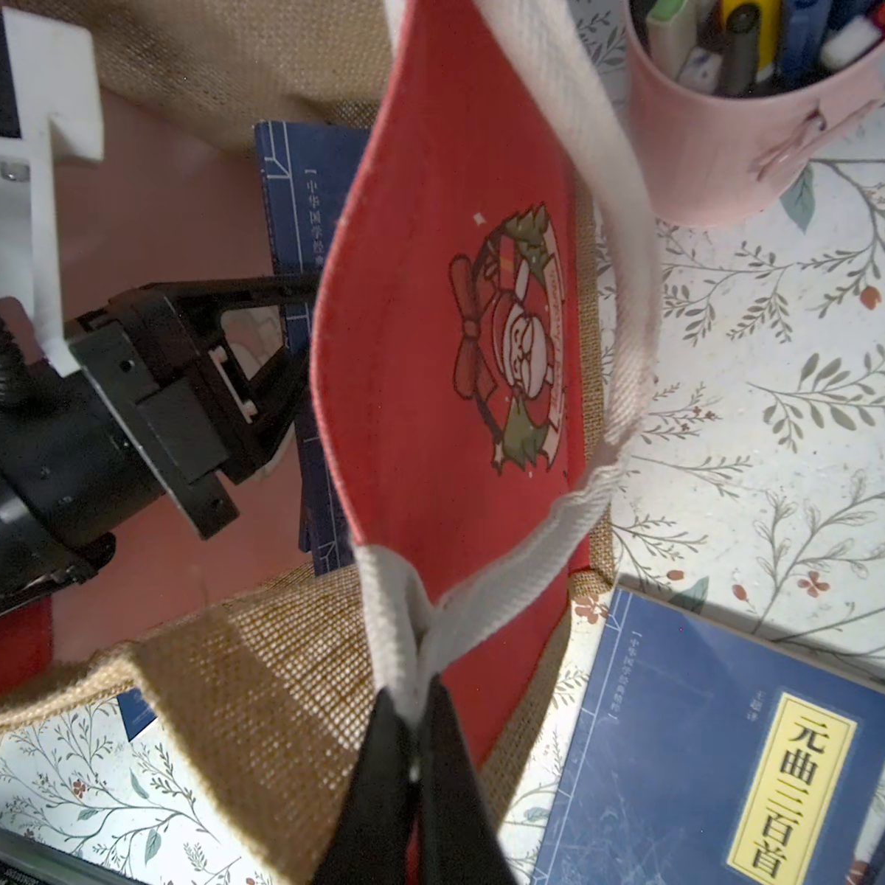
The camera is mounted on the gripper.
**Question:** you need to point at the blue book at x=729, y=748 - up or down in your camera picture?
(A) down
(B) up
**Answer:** A

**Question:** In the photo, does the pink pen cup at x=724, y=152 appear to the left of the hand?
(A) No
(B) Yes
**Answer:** A

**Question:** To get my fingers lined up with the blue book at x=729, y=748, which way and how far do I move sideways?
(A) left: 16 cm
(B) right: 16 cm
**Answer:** B

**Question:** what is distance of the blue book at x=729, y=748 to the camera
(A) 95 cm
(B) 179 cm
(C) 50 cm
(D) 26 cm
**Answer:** D

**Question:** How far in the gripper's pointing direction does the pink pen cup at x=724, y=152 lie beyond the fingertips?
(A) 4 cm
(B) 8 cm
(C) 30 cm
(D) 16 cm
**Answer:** D

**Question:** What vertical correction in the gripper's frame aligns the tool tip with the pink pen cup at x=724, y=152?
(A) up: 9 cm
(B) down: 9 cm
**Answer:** A

